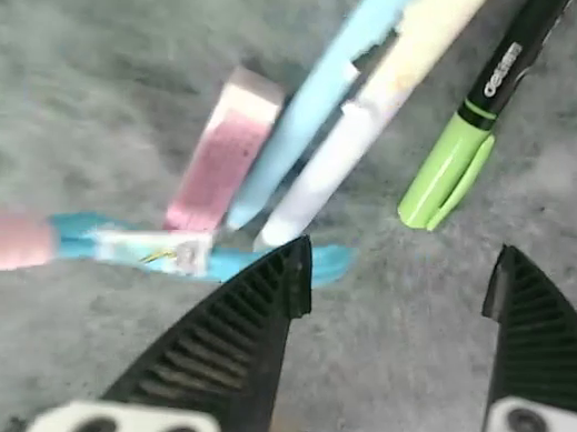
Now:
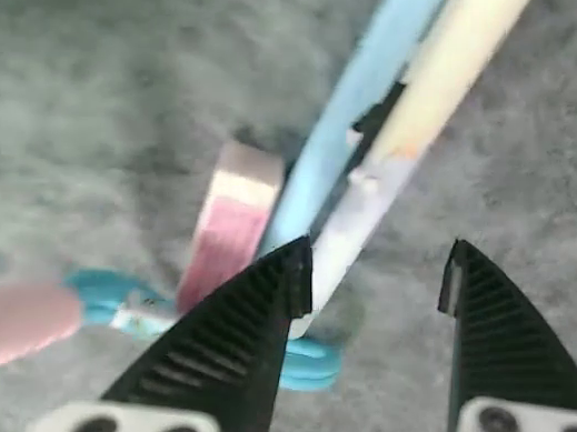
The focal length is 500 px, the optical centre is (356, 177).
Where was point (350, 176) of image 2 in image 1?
[344, 108]
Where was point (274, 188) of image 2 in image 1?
[273, 113]
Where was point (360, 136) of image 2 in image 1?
[357, 72]
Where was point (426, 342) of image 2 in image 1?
[388, 270]
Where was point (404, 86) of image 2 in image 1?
[398, 34]
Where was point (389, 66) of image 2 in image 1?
[388, 12]
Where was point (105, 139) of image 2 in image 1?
[125, 55]
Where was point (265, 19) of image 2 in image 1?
out of view
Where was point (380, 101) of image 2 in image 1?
[378, 42]
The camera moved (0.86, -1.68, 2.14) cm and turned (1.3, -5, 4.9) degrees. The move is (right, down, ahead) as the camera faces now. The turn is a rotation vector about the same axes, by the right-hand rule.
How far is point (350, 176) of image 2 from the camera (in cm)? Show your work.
In image 1: (344, 108)
Lens distortion: small
With the camera's turn undone = (344, 108) rotated by (-1.3, 5, -4.9) degrees = (382, 119)
Shift in y = 119 − 176 = -57 px
Pixels from centre = 119 − 177 = -58 px
Depth = (focal length × move down − pixels from centre × move ahead) / shift = (500 × (-1.68) − (-58) × 2.14) / (-57) = (-840 − (-124.12)) / (-57) = -715.88 / (-57) = 12.6 cm
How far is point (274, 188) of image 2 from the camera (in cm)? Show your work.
In image 1: (273, 113)
Lens distortion: small
With the camera's turn undone = (273, 113) rotated by (-1.3, 5, -4.9) degrees = (313, 130)
Shift in y = 130 − 188 = -58 px
Pixels from centre = 130 − 177 = -47 px
Depth = (focal length × move down − pixels from centre × move ahead) / shift = (500 × (-1.68) − (-47) × 2.14) / (-58) = (-840 − (-100.58)) / (-58) = -739.42 / (-58) = 12.7 cm
